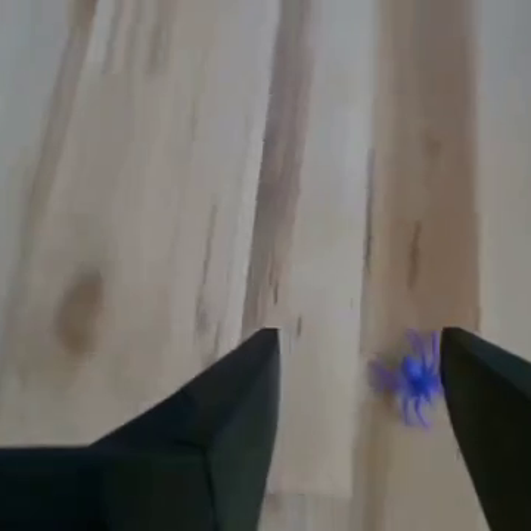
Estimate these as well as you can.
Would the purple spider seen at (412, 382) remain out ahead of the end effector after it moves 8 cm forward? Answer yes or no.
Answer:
No.
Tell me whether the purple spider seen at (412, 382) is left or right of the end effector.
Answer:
Right.
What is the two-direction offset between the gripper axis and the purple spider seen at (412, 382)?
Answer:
Right: 2.2 cm / down: 4.4 cm.
